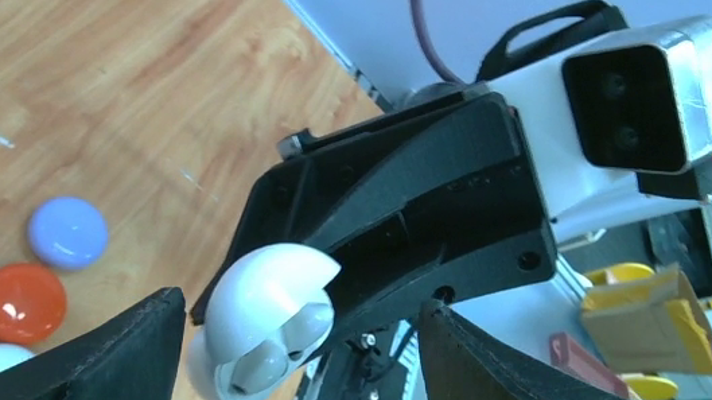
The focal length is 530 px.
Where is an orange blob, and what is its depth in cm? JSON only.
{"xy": [23, 295], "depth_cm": 30.4}
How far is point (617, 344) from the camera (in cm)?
82.5
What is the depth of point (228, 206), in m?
0.456
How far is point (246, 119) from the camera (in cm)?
50.8
